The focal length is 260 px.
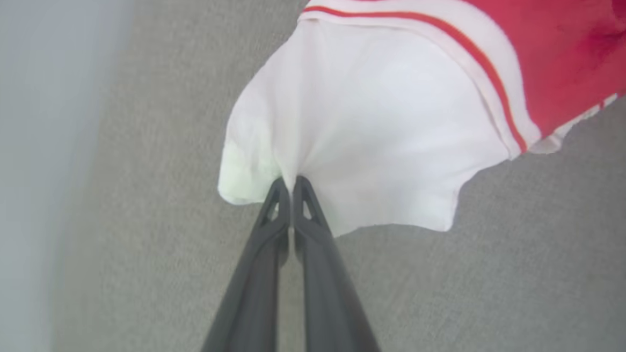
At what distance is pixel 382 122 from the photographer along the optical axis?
110 millimetres

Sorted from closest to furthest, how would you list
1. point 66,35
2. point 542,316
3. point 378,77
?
point 378,77 < point 542,316 < point 66,35

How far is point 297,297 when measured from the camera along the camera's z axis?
0.199 metres

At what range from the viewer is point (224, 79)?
203 millimetres

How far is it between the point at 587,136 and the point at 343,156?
6.82 inches

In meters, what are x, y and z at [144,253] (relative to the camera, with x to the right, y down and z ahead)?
(-0.152, 0.070, 0.231)

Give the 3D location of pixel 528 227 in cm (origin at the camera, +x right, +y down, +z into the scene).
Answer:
(14.1, 3.4, 17.3)

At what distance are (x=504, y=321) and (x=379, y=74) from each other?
189 millimetres

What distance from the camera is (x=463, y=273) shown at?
0.590ft

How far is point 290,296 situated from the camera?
18.8 centimetres

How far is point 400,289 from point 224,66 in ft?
0.697

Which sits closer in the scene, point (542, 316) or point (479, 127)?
point (479, 127)

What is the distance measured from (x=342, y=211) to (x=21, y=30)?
0.397 meters

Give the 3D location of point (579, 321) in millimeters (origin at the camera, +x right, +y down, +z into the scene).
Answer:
(184, 101, 178)

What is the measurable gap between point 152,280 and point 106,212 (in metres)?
0.083

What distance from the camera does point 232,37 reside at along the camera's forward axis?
200 millimetres

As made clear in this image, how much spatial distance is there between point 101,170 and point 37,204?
0.676 feet

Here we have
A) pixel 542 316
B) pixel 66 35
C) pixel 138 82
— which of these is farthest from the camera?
pixel 66 35

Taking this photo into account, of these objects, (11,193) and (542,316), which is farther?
(11,193)

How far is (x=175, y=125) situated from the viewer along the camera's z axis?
0.217m

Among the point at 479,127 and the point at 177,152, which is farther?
the point at 177,152

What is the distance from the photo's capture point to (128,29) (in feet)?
0.762

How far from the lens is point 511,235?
17.4 centimetres
